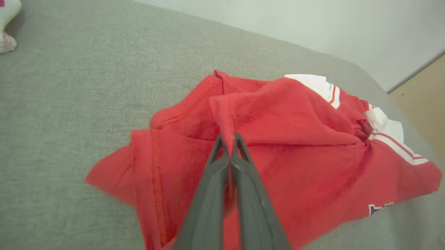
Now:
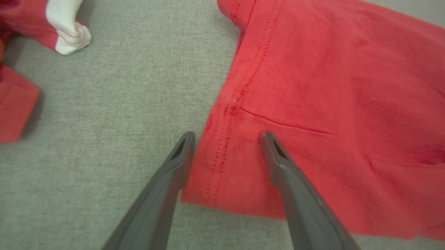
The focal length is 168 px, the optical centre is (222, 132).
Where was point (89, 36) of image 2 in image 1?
[14, 44]
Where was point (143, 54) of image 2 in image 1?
[61, 61]
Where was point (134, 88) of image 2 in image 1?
[48, 83]
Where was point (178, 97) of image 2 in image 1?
[87, 91]
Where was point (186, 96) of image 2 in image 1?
[94, 91]
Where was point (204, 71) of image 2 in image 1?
[113, 76]
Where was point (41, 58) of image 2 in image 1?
out of view
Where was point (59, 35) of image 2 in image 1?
out of view
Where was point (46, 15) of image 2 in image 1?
out of view
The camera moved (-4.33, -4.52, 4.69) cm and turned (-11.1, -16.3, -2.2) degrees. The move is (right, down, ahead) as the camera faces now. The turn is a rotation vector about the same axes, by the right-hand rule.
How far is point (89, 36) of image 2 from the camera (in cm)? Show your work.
Match in image 1: (14, 44)
Lens distortion: too large to triangulate
Depth ≈ 11.9 cm
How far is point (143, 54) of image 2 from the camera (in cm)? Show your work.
Match in image 1: (61, 61)
Lens distortion: too large to triangulate
Depth ≈ 12.3 cm
